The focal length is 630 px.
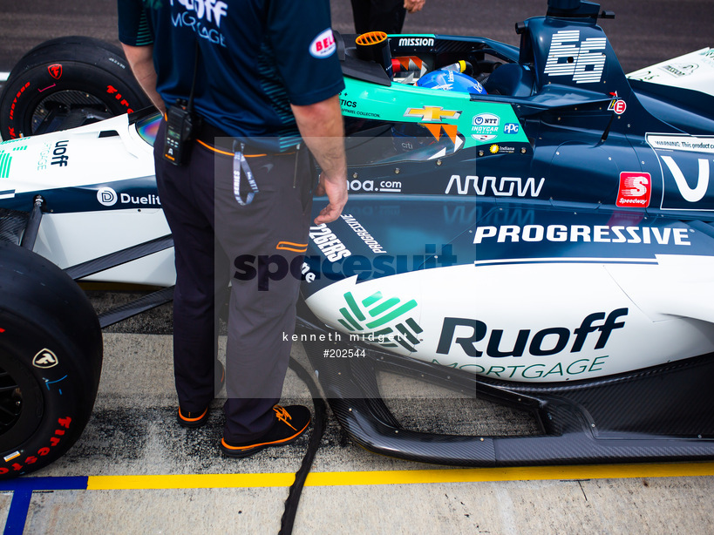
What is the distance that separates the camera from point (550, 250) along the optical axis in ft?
7.50

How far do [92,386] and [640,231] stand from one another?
1.99 metres

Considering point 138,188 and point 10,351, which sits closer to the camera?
point 10,351

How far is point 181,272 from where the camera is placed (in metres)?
2.02

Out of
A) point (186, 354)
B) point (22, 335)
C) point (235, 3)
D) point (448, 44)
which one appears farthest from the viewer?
point (448, 44)

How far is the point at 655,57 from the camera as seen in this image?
6.16 meters

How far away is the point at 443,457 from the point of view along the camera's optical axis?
213 centimetres

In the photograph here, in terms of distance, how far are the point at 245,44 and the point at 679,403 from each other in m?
1.94

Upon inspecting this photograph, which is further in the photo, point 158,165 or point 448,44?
point 448,44

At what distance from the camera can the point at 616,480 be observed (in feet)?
7.60

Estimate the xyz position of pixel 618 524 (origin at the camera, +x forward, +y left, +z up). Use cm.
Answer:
(217, -89, -88)

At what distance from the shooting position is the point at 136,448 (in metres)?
2.29

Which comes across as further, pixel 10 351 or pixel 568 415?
pixel 568 415

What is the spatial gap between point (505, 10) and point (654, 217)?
5.08 meters

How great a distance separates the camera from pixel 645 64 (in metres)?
6.02

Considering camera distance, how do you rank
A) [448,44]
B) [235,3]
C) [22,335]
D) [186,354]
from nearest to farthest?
1. [235,3]
2. [22,335]
3. [186,354]
4. [448,44]

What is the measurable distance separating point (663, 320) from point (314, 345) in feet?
4.09

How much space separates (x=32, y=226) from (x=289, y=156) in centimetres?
120

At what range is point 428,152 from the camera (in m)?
2.41

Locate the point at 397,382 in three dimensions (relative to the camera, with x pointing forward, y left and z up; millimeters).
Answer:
(2640, -166, -481)

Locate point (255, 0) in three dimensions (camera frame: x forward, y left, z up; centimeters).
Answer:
(141, 23, 60)

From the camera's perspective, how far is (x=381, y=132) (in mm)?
2391

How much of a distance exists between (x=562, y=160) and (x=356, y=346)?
3.51 ft
